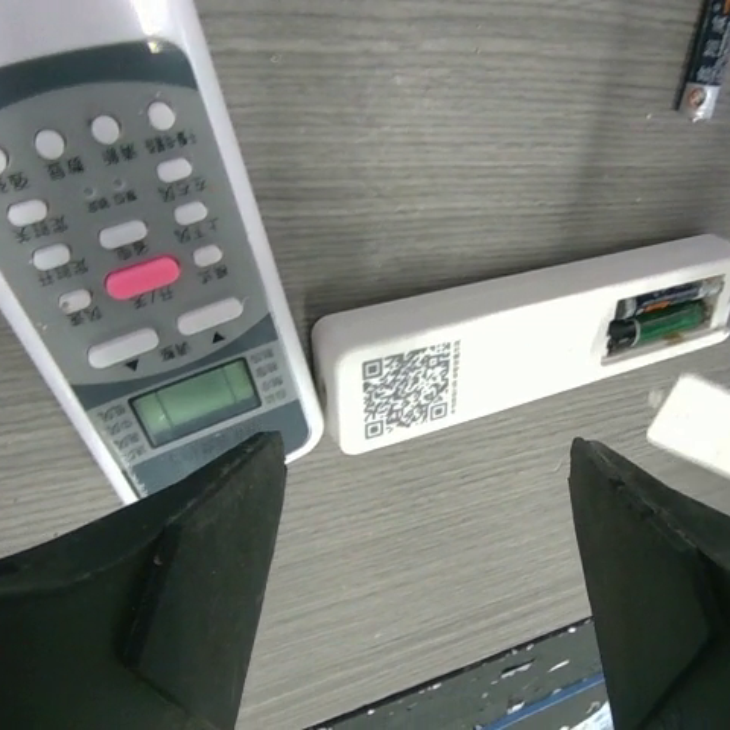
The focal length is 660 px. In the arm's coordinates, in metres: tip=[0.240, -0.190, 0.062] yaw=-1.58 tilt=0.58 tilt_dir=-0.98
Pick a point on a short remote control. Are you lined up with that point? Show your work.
Short remote control: at (49, 105)
Where the gripper would land: (371, 386)
Gap right in the image ≈ -0.055 m
Gap up in the image ≈ 0.073 m
Image right, in the arm's axes = (cos(yaw), sin(yaw)) = (cos(-1.58), sin(-1.58)) = (-0.009, -1.000)
Image up, in the arm's axes = (-sin(yaw), cos(yaw)) = (1.000, -0.009)
Move = gap right × image right + gap up × image up = -0.055 × (-0.009, -1.000) + 0.073 × (1.000, -0.009) = (0.073, 0.054) m
Goal = tip + move = (0.240, -0.190) + (0.073, 0.054) = (0.313, -0.136) m
Length of the move = √(0.073² + 0.054²) = 0.091 m
Lined up (within 0.02 m)? 0.091 ≥ 0.02, so no
